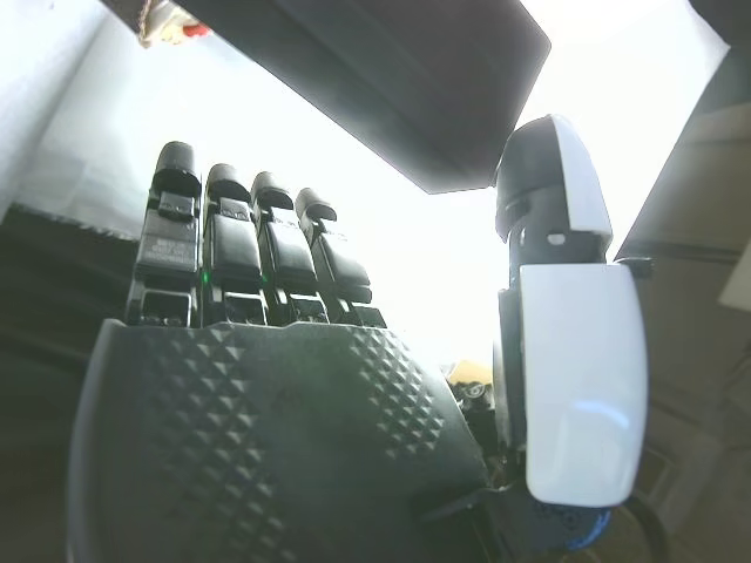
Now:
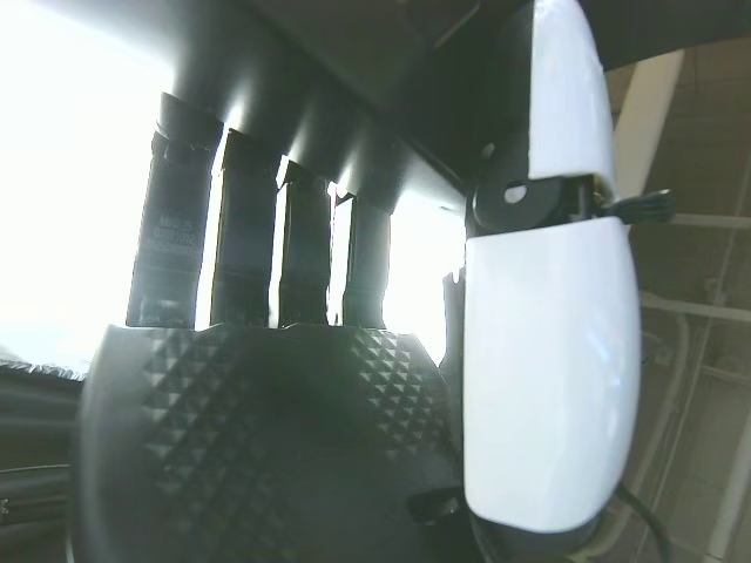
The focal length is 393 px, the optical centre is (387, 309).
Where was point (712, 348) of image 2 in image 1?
out of view
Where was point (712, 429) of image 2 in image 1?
out of view
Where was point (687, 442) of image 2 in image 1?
out of view
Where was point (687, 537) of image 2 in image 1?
out of view
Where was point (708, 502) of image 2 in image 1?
out of view
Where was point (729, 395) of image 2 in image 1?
out of view
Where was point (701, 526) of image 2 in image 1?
out of view
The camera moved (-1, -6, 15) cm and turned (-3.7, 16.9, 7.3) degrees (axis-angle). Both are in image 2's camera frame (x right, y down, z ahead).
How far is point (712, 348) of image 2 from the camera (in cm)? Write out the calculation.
Match in image 1: out of view, so can't triangulate
Estimated depth ≈ 179.2 cm
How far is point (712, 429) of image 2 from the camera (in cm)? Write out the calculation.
Match in image 1: out of view, so can't triangulate
Estimated depth ≈ 171.4 cm
